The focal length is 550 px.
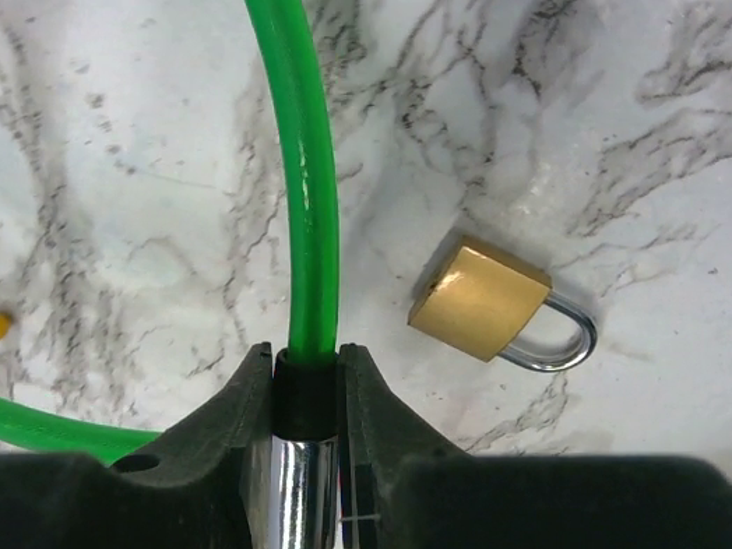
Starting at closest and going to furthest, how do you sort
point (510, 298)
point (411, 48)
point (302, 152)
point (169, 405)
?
point (302, 152) < point (411, 48) < point (510, 298) < point (169, 405)

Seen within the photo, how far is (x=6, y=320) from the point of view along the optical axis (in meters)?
0.240

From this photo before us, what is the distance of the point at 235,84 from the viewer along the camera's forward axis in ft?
0.539

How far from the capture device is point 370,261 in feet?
0.614

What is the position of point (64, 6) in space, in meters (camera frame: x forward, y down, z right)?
(0.162, -0.081, -0.091)

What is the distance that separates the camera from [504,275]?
166 millimetres

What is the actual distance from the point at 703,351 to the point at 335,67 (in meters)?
0.145

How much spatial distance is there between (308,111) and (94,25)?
8.7 cm

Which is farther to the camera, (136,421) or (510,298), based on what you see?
(136,421)

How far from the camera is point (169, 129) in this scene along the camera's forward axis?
0.579 ft

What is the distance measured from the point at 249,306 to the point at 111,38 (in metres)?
0.101

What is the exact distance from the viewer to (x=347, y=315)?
0.660ft

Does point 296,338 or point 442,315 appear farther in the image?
point 442,315

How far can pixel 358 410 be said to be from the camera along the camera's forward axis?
97mm

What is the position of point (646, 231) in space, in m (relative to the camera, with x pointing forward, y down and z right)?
(0.162, -0.012, 0.081)

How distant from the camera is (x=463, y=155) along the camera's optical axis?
16.2 centimetres

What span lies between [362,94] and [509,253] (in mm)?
66

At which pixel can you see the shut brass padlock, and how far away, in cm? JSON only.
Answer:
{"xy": [479, 298], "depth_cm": 17.2}

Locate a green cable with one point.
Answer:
(308, 159)
